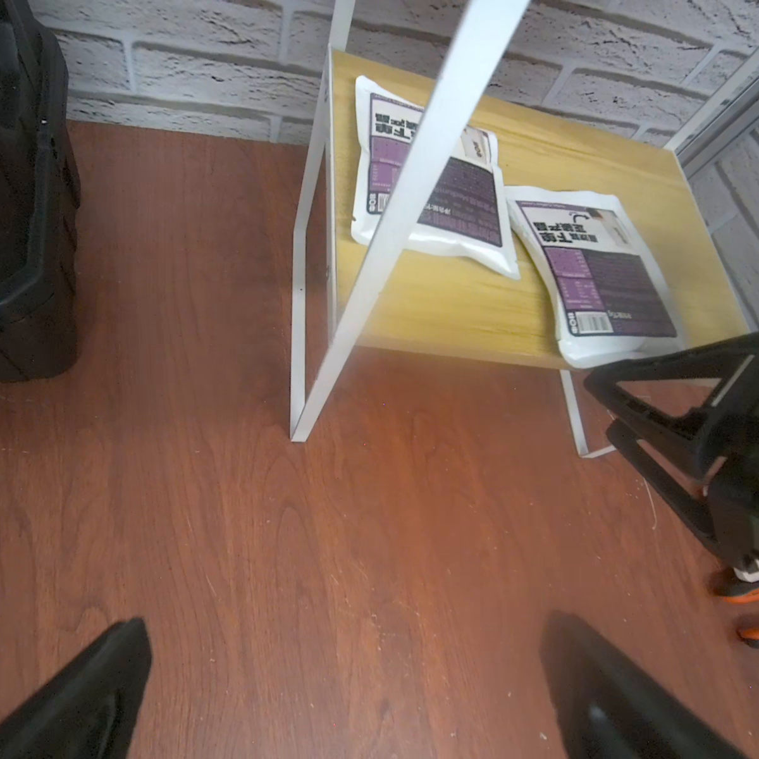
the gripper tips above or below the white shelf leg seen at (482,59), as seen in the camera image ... Below
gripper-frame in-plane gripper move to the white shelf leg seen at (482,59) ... Right: 0.03 m, then up: 0.11 m
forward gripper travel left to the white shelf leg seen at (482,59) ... 0.05 m
